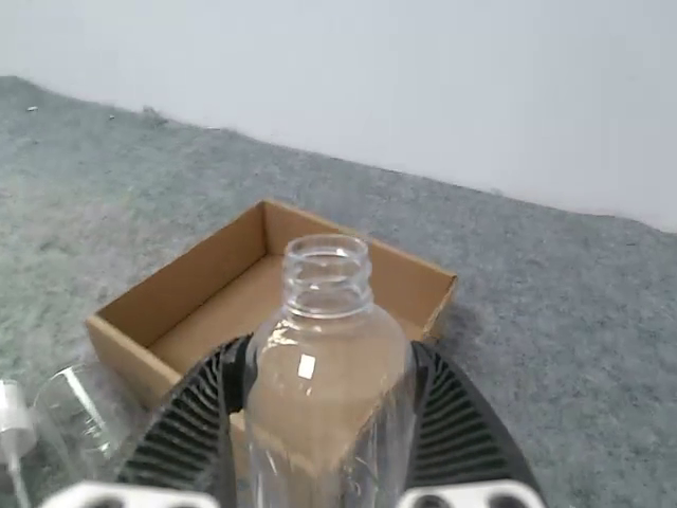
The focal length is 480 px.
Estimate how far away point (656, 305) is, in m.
0.362
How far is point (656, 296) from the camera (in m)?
0.370
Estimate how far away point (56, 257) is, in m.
0.412
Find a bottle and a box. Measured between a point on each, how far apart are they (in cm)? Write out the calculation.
Bottle: at (330, 380), depth ~ 11.0 cm
Box: at (209, 296), depth ~ 36.6 cm
Offset across the image ~ 10.2 cm
Depth offset = 36.6 - 11.0 = 25.6 cm
Straight-line distance = sqrt(offset across the image**2 + depth offset**2) = sqrt(10.2**2 + 25.6**2) = 27.6 cm
